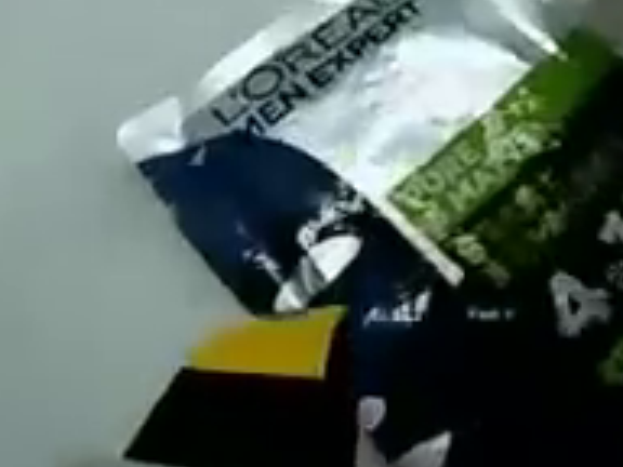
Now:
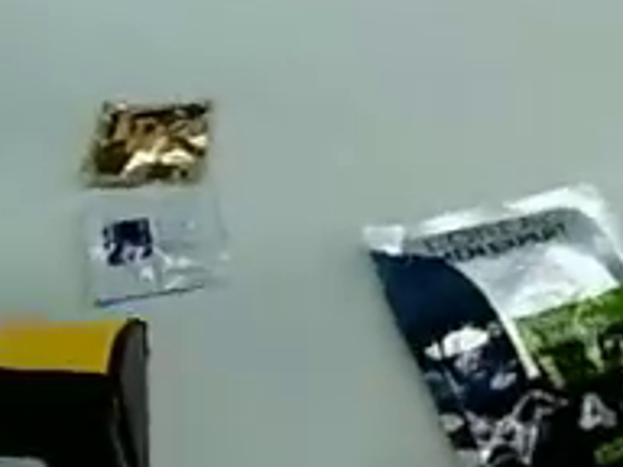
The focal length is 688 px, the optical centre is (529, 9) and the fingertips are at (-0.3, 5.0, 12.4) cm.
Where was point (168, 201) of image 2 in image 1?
out of view
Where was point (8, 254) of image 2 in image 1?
out of view
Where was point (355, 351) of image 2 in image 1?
[164, 317]
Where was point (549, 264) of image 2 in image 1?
[411, 74]
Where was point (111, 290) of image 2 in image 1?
out of view
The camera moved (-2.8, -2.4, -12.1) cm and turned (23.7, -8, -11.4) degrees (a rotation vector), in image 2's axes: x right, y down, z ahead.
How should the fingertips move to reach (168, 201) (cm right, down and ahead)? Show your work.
In image 1: out of view, so can't triangulate
Depth ≈ 27.6 cm
Right of the camera ≈ -16.6 cm
Down from the camera ≈ 8.9 cm
Offset = (right, down, depth) - fingertips = (-16.6, 8.9, 27.6) - (-0.3, 5.0, 12.4) = (-16.3, 3.9, 15.2) cm
If I closed now, would that point be between the fingertips? no
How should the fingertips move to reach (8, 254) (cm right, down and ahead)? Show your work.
In image 1: out of view, so can't triangulate
Depth ≈ 22.3 cm
Right of the camera ≈ -22.9 cm
Down from the camera ≈ 10.8 cm
Offset = (right, down, depth) - fingertips = (-22.9, 10.8, 22.3) - (-0.3, 5.0, 12.4) = (-22.6, 5.8, 9.9) cm
If I closed now, would that point be between the fingertips? no
